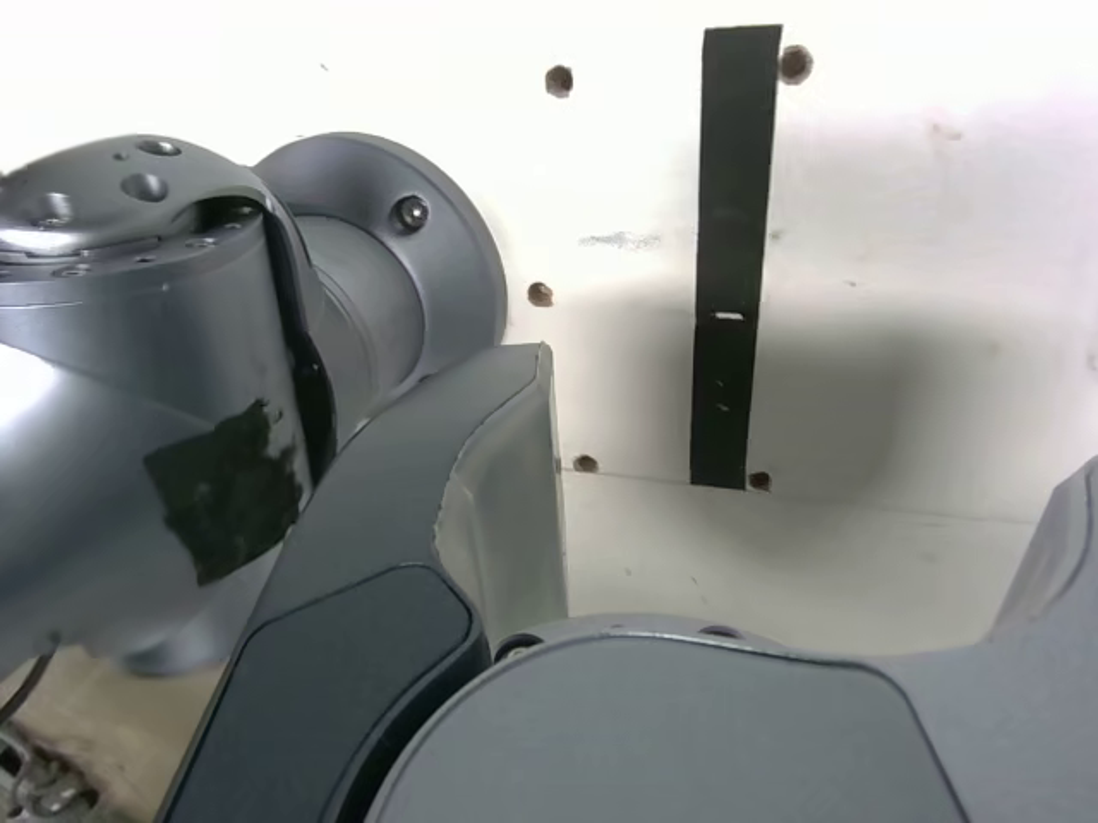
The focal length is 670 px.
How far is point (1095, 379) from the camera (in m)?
0.193
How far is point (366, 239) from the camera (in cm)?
20.7
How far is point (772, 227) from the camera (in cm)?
19.6
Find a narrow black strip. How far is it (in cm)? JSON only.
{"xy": [742, 55], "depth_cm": 17.6}
